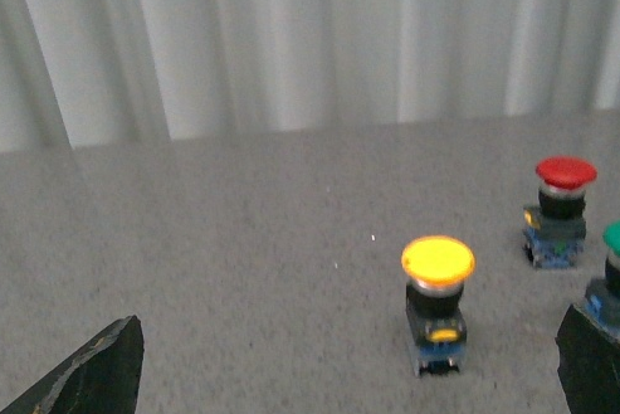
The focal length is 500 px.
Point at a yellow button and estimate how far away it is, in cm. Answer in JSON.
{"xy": [434, 259], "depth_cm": 27.2}
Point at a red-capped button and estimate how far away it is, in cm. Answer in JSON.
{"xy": [562, 171], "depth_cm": 34.2}
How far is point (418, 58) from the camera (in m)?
0.635
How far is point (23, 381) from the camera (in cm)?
32.5
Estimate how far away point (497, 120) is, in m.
0.653
